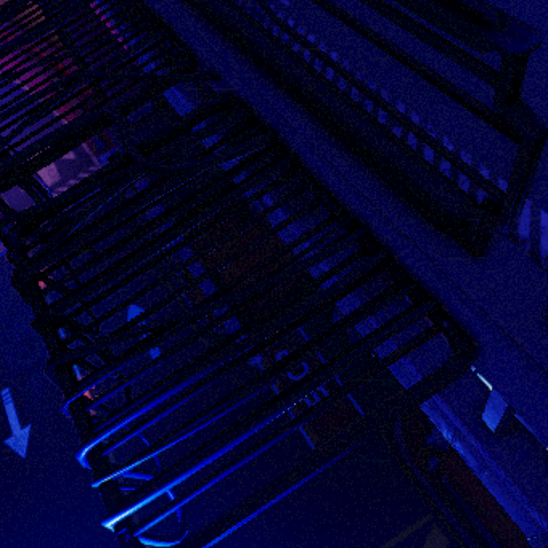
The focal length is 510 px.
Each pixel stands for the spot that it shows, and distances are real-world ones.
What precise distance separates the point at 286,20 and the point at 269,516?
13597mm

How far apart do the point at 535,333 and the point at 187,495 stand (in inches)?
76.7

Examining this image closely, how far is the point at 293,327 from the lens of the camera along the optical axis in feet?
10.4

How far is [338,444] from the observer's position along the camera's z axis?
2.73 metres

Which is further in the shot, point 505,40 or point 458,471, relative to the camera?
point 458,471

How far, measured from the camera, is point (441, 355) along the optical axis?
16.8ft

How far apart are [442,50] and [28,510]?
18.4 meters

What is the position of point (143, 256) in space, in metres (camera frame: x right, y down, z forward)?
(-0.93, -0.12, 3.56)

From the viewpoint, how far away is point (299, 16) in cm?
422

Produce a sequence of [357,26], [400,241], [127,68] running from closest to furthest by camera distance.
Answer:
[357,26], [400,241], [127,68]

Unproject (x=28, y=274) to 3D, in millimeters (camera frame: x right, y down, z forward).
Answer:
(-1849, 1, 3705)

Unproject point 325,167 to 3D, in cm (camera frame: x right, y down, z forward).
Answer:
(31, -68, 334)

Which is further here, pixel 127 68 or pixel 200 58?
pixel 127 68

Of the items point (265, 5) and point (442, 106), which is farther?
point (442, 106)

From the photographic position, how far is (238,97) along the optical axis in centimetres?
418

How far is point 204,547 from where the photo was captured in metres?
2.63

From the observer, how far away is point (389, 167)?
9.81 ft

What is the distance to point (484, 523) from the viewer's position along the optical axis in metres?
13.3

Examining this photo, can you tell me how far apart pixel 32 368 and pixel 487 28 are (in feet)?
65.1

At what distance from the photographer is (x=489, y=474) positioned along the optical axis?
4.95 metres

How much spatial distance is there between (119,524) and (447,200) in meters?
2.53

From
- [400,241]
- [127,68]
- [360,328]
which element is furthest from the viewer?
[127,68]

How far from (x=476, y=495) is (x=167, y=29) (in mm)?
13440
